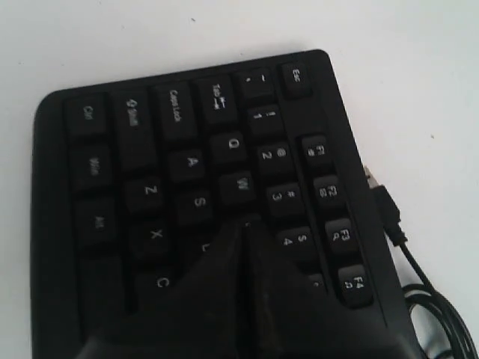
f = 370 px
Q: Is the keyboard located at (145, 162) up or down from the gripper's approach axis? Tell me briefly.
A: It's up in the gripper's frame.
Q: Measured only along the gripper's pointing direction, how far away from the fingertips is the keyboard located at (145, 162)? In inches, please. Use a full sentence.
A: Projected onto the approach axis, the distance from the fingertips to the keyboard located at (145, 162) comes to 1.8 in.
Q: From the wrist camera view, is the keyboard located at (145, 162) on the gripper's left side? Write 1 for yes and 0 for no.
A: 1
